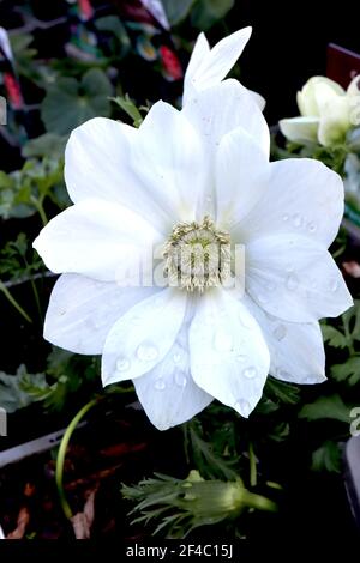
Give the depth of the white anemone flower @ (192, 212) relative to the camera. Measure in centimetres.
28.8
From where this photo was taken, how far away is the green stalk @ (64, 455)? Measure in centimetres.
35.3
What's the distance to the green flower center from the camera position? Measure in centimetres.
28.7
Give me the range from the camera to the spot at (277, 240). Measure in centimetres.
27.5
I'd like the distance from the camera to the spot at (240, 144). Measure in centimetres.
26.9
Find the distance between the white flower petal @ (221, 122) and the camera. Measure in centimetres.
27.7
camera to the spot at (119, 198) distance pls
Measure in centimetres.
28.1
